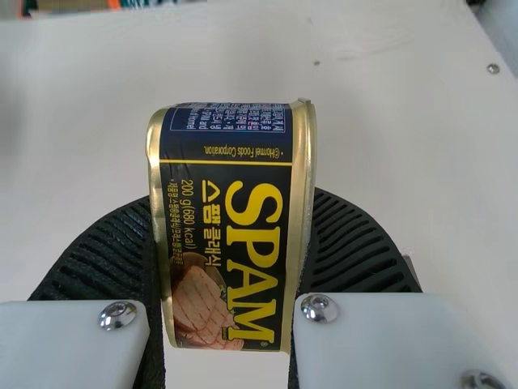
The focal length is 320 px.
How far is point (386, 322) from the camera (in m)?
0.060
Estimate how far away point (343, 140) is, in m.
0.344
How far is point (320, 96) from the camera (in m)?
0.370
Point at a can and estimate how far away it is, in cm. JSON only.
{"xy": [232, 164], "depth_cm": 8.5}
